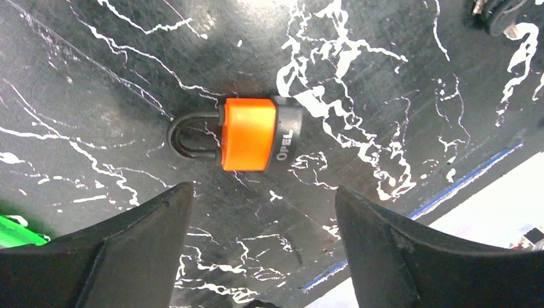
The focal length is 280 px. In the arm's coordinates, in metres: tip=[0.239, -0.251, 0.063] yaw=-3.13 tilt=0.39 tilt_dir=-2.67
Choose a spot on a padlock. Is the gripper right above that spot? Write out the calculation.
Padlock: at (259, 121)
Going straight down, the gripper lands at: (250, 165)
Offset right in the image: about 0.005 m
Offset up in the image: about 0.029 m
Image right, in the arm's axes = (cos(yaw), sin(yaw)) = (cos(-3.13), sin(-3.13)) = (-1.000, -0.012)
Image up, in the arm's axes = (-sin(yaw), cos(yaw)) = (0.012, -1.000)
Move = offset right * image right + offset up * image up = 0.005 * (-1.000, -0.012) + 0.029 * (0.012, -1.000) = (-0.005, -0.029) m
Target = tip + move = (0.239, -0.251) + (-0.005, -0.029) = (0.234, -0.280) m
Distance to move = sqrt((-0.005)^2 + (-0.029)^2) = 0.029 m
Lined up (within 0.02 m)? 0.029 >= 0.02, so no
